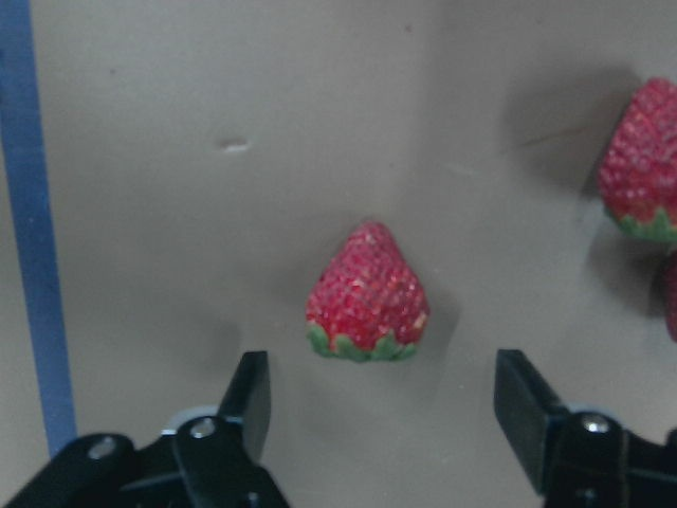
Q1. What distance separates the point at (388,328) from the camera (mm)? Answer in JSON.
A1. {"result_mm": 122}

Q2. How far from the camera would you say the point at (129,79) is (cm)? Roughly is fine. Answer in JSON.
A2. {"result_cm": 12}

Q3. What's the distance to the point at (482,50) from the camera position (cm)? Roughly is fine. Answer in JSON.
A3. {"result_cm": 12}

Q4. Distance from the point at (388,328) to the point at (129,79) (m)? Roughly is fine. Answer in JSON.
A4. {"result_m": 0.09}

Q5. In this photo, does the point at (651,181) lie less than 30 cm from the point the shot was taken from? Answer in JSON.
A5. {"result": true}

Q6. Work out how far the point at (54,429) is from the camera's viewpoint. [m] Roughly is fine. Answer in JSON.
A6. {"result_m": 0.16}

